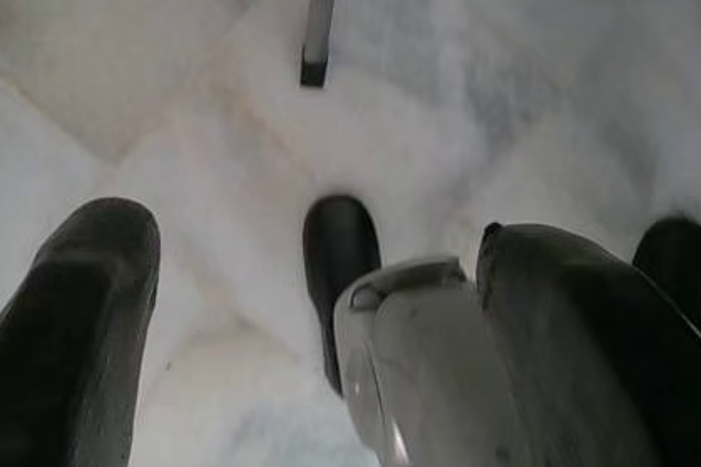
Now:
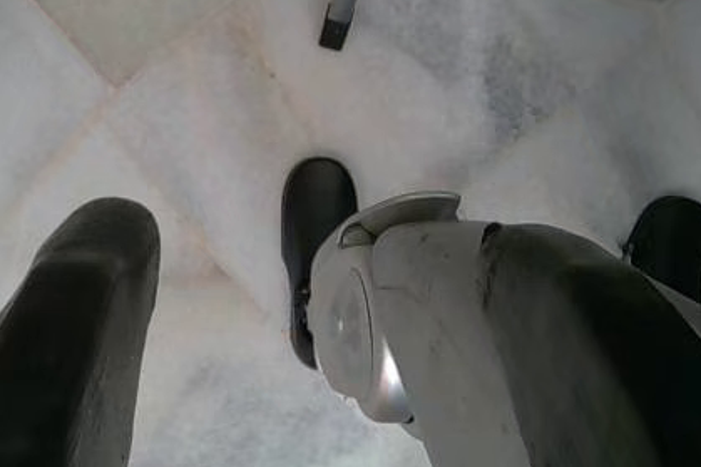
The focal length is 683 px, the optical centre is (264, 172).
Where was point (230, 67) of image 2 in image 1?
[220, 126]
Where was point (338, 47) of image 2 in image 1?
[320, 87]
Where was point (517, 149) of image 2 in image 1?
[512, 155]
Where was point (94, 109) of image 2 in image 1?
[97, 189]
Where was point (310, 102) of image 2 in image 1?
[303, 146]
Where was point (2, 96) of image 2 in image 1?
[6, 192]
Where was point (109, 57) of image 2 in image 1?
[102, 137]
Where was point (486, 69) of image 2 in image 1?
[467, 83]
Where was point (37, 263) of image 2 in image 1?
on the gripper
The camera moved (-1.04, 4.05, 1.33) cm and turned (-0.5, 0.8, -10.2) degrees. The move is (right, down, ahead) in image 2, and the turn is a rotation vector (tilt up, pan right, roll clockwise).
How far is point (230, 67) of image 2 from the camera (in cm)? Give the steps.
Same point in image 1: (220, 126)
Lens distortion: small
Without the rotation = (220, 126) rotated by (0.5, -0.8, 10.2) degrees = (220, 112)
Shift in y = 112 - 67 = 45 px
Pixels from centre = 112 - 172 = -60 px
Depth = (focal length * move down - pixels from centre * move ahead) / shift = (683 * 4.05 - (-60) * 1.33) / 45 = (2766.15 - (-79.8)) / 45 = 2845.95 / 45 = 63.2 cm
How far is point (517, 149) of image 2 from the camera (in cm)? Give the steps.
Same point in image 1: (512, 155)
Lens distortion: small
Without the rotation = (512, 155) rotated by (0.5, -0.8, 10.2) degrees = (501, 192)
Shift in y = 192 - 149 = 43 px
Pixels from centre = 192 - 172 = 20 px
Depth = (focal length * move down - pixels from centre * move ahead) / shift = (683 * 4.05 - 20 * 1.33) / 43 = (2766.15 - 26.6) / 43 = 2739.55 / 43 = 63.7 cm
